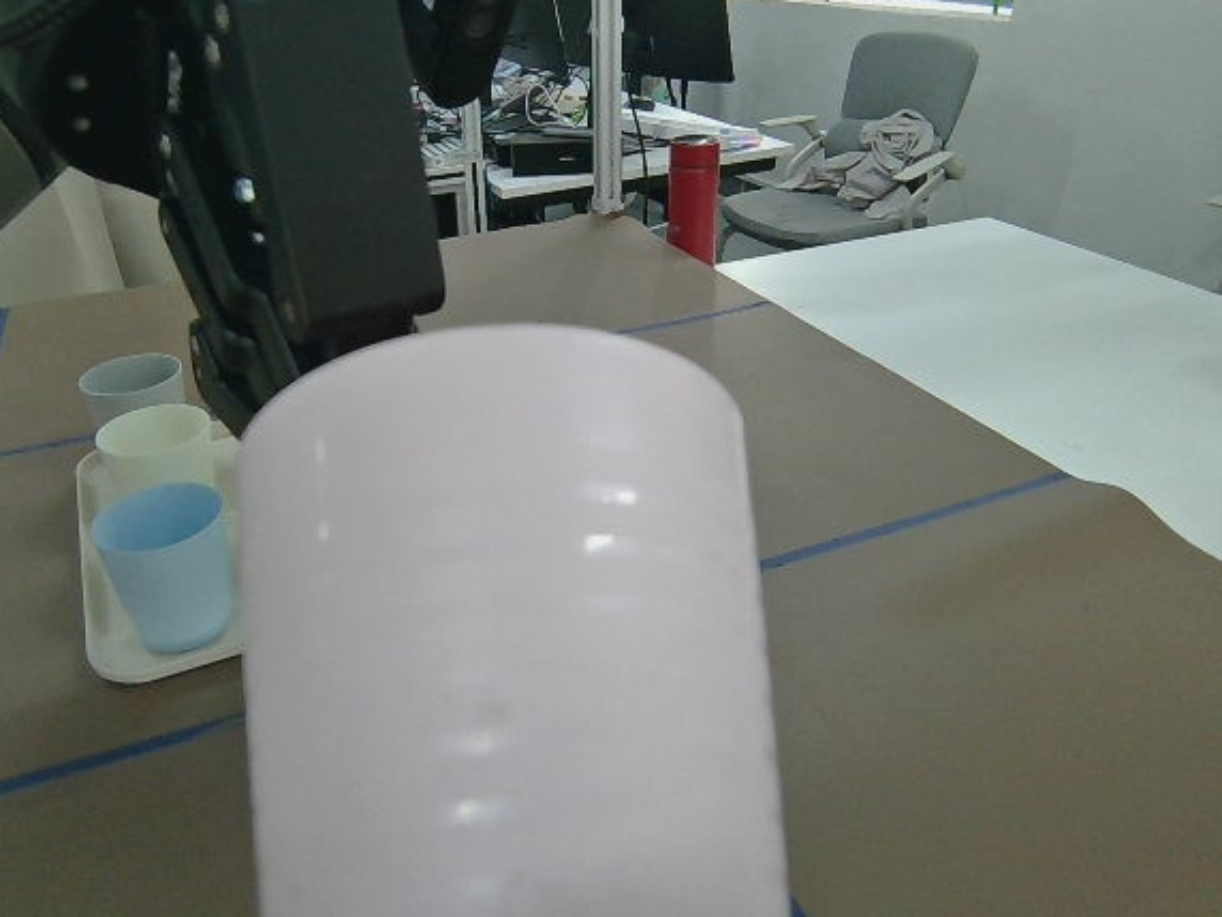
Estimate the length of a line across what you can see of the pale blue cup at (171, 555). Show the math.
Actual size ≈ 10.0 cm
Edge pixels: (145, 491), (207, 641)
Size in the image = √((207 - 145)² + (641 - 491)²) = 162 px
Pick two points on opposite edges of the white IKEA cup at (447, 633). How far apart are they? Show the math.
Actual size ≈ 7.6 cm
Edge pixels: (249, 647), (760, 613)
Size in the image = √((760 - 249)² + (647 - 613)²) = 512 px
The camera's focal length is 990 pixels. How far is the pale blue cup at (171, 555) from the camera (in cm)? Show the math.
Distance = focal length × actual size / size in the image = 990 × 10.0 / 162 = 61.1 cm
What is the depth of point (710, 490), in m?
0.147
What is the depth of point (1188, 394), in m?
1.068
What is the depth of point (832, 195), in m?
2.961
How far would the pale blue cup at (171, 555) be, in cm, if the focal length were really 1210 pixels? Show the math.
Distance = focal length × actual size / size in the image = 1210 × 10.0 / 162 = 74.7 cm
